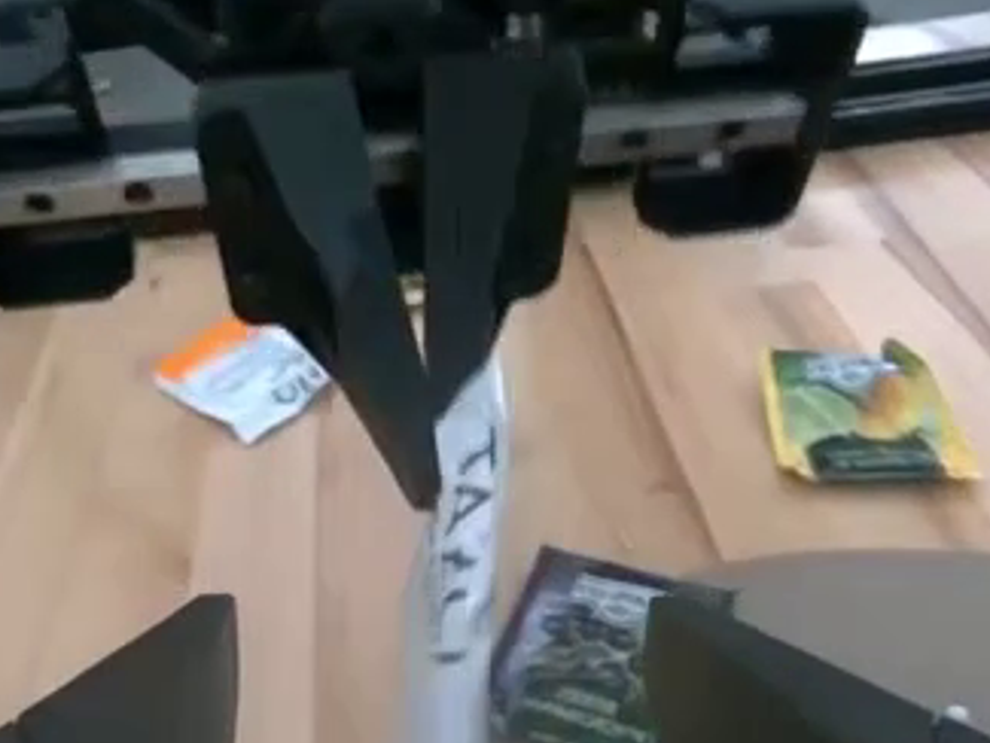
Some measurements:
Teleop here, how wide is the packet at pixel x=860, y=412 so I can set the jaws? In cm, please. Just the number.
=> 6.4
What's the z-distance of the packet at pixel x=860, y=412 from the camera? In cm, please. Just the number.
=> 37.0
